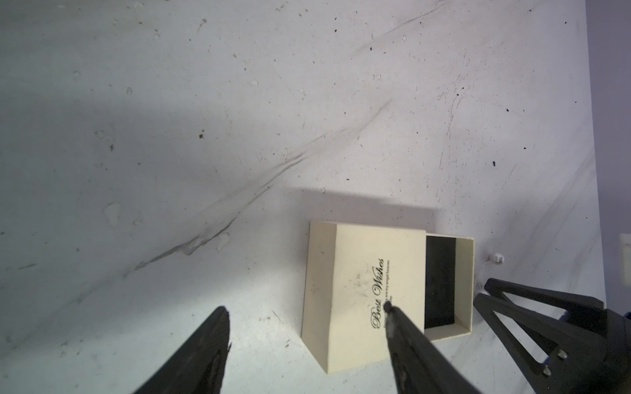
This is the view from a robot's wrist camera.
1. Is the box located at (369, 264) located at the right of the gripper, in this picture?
Yes.
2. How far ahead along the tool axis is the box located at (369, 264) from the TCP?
4.5 cm.
